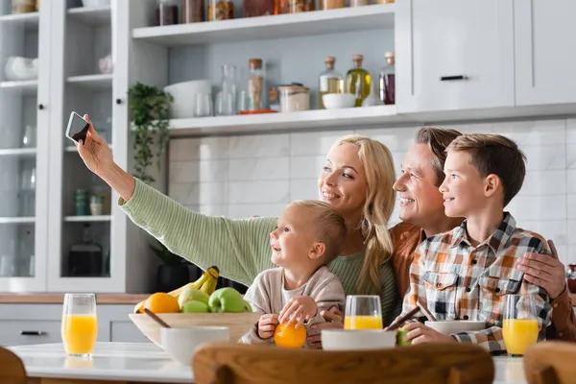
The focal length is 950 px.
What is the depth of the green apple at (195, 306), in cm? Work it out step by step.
Edges: (182, 306), (208, 306)
True size ≈ 4.9 cm
Size in the image = 208 - 182 = 26 px
Depth = focal length * true size / size in the image = 950 * 4.9 / 26 = 179.0 cm
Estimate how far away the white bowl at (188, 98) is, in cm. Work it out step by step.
Edges: (163, 90), (211, 90)
True size ≈ 22.4 cm
Size in the image = 211 - 163 = 48 px
Depth = focal length * true size / size in the image = 950 * 22.4 / 48 = 443.3 cm
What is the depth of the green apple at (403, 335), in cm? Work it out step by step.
Edges: (401, 327), (401, 346)
True size ≈ 3.4 cm
Size in the image = 346 - 327 = 19 px
Depth = focal length * true size / size in the image = 950 * 3.4 / 19 = 170.0 cm
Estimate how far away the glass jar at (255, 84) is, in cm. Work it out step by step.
Edges: (255, 58), (255, 110)
True size ≈ 24.1 cm
Size in the image = 110 - 58 = 52 px
Depth = focal length * true size / size in the image = 950 * 24.1 / 52 = 440.3 cm
